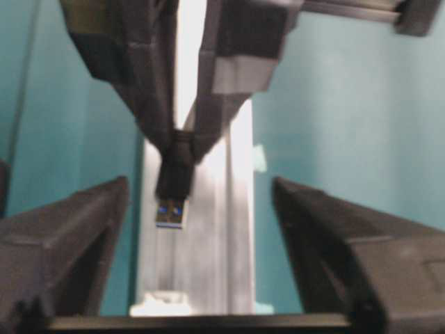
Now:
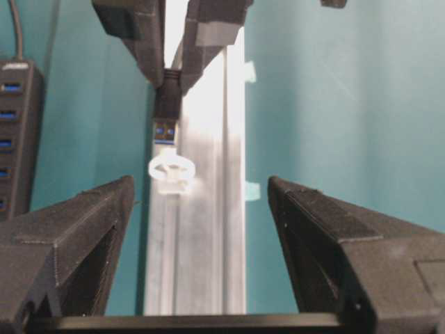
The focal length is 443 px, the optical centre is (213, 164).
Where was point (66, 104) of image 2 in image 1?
[35, 203]
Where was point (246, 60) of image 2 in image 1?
[255, 144]
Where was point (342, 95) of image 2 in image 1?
[371, 188]
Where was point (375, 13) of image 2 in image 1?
[406, 83]
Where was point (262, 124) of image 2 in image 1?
[274, 227]
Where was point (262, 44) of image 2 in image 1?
[272, 123]
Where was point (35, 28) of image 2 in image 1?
out of view
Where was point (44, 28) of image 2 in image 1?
[10, 107]
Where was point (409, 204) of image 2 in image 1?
out of view
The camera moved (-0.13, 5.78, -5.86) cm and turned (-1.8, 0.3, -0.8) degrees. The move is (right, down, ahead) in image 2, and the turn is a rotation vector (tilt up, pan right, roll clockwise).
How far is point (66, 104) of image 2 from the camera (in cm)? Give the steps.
In image 1: (35, 203)
Lens distortion: small
With the camera's turn undone = (35, 203) rotated by (1.8, -0.3, 0.8) degrees = (32, 187)
Disparity in y = 187 − 104 = 83 px
Pixels from centre = 187 − 164 = 23 px
Depth = (focal length × move down − pixels from centre × move ahead) ÷ disparity = (443 × 5.78 − 23 × (-5.86)) ÷ 83 = (2560.54 − (-134.78)) ÷ 83 = 2695.32 ÷ 83 = 32.5 cm
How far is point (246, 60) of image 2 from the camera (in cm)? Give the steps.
In image 1: (255, 144)
Lens distortion: small
With the camera's turn undone = (255, 144) rotated by (1.8, -0.3, 0.8) degrees = (253, 131)
Disparity in y = 131 − 60 = 71 px
Pixels from centre = 131 − 164 = -33 px
Depth = (focal length × move down − pixels from centre × move ahead) ÷ disparity = (443 × 5.78 − (-33) × (-5.86)) ÷ 71 = (2560.54 − 193.38) ÷ 71 = 2367.16 ÷ 71 = 33.3 cm
